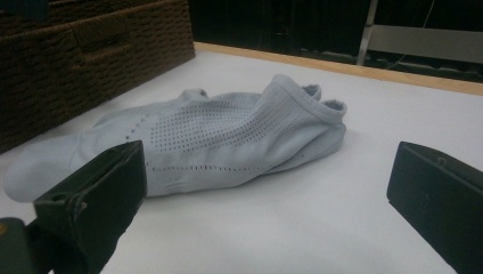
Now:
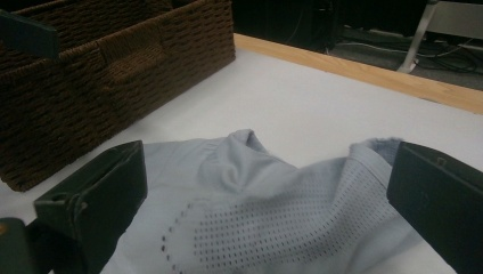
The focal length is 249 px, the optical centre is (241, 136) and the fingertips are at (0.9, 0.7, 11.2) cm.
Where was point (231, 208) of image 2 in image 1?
[179, 110]
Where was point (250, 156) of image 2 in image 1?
[199, 98]
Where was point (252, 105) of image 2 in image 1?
[208, 85]
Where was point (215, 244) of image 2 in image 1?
[167, 135]
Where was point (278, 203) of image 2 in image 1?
[215, 109]
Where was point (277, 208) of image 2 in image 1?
[215, 113]
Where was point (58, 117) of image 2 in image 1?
[33, 87]
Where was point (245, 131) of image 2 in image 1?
[198, 90]
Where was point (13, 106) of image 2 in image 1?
out of view
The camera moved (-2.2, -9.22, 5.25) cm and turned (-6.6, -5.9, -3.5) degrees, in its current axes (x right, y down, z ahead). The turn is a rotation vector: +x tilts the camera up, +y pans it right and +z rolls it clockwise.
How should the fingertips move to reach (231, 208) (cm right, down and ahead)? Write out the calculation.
In image 1: (179, 110)
Lens distortion: small
Without the rotation = (179, 110) rotated by (6.6, 5.9, 3.5) degrees = (207, 78)
Disparity in y = 78 - 208 = -130 px
Pixels from centre = 78 - 136 = -58 px
Depth = (focal length * move down - pixels from centre * move ahead) / disparity = (249 * (-9.22) - (-58) * 5.25) / (-130) = (-2295.78 - (-304.5)) / (-130) = -1991.28 / (-130) = 15.3 cm
Right of the camera = (x - centre x) * depth / focal length = (231 - 241) * 15.3 / 249 = -0.6 cm
Down from the camera = (y - centre y) * depth / focal length = (208 - 136) * 15.3 / 249 = 4.4 cm
From the fingertips = (right, down, depth) - fingertips = (-0.6, 4.4, 15.3) - (0.9, 0.7, 11.2) = (-1.5, 3.7, 4.1) cm
Between the fingers? no
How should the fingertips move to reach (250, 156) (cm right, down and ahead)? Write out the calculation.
In image 1: (199, 98)
Lens distortion: small
Without the rotation = (199, 98) rotated by (6.6, 5.9, 3.5) degrees = (228, 67)
Disparity in y = 67 - 156 = -89 px
Pixels from centre = 67 - 136 = -69 px
Depth = (focal length * move down - pixels from centre * move ahead) / disparity = (249 * (-9.22) - (-69) * 5.25) / (-89) = (-2295.78 - (-362.25)) / (-89) = -1933.53 / (-89) = 21.7 cm
Right of the camera = (x - centre x) * depth / focal length = (250 - 241) * 21.7 / 249 = 0.8 cm
Down from the camera = (y - centre y) * depth / focal length = (156 - 136) * 21.7 / 249 = 1.7 cm
From the fingertips = (right, down, depth) - fingertips = (0.8, 1.7, 21.7) - (0.9, 0.7, 11.2) = (-0.1, 1.0, 10.5) cm
Between the fingers? no
